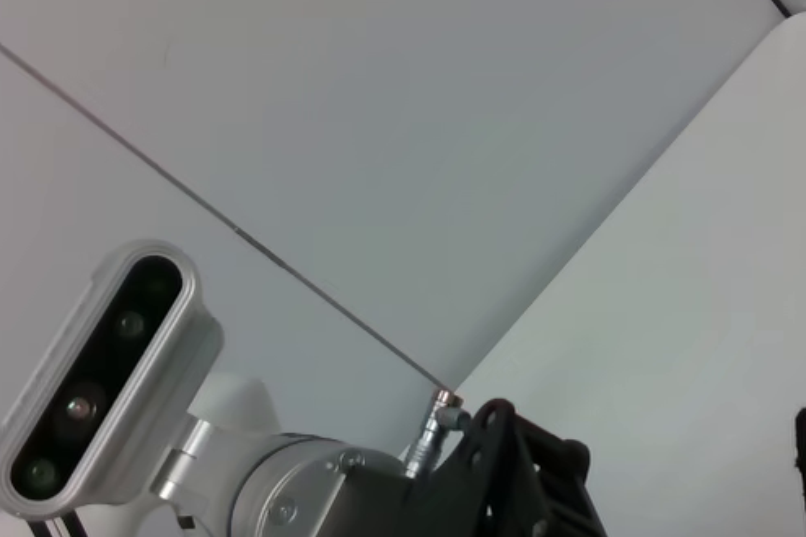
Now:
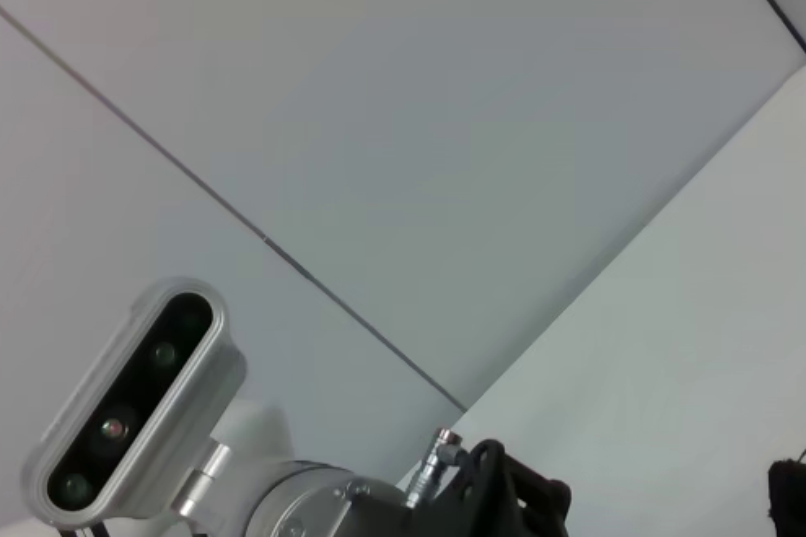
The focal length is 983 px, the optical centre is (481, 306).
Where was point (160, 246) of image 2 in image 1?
[130, 236]
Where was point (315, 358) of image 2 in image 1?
[296, 345]
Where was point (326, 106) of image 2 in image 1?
[293, 85]
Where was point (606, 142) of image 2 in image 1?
[582, 110]
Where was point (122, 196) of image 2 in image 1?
[88, 186]
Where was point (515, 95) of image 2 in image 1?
[487, 66]
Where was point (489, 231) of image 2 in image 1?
[467, 207]
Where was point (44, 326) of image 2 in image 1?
[15, 324]
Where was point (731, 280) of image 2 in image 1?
[716, 242]
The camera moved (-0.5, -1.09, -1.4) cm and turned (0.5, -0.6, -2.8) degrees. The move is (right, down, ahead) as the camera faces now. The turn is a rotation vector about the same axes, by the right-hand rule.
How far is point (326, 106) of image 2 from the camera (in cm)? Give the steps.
Same point in image 1: (293, 85)
Lens distortion: small
Without the rotation = (293, 85) rotated by (-0.5, 0.6, 2.8) degrees = (315, 86)
Disparity in y = 86 − 106 = -20 px
Pixels from centre = 86 − 306 = -220 px
Depth = (focal length × move down − pixels from centre × move ahead) ÷ disparity = (983 × (-1.09) − (-220) × (-1.4)) ÷ (-20) = (-1071.47 − 308) ÷ (-20) = -1379.47 ÷ (-20) = 69.0 cm
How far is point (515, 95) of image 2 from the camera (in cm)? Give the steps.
Same point in image 1: (487, 66)
Lens distortion: small
Without the rotation = (487, 66) rotated by (-0.5, 0.6, 2.8) degrees = (509, 76)
Disparity in y = 76 − 95 = -19 px
Pixels from centre = 76 − 306 = -230 px
Depth = (focal length × move down − pixels from centre × move ahead) ÷ disparity = (983 × (-1.09) − (-230) × (-1.4)) ÷ (-19) = (-1071.47 − 322) ÷ (-19) = -1393.47 ÷ (-19) = 73.3 cm
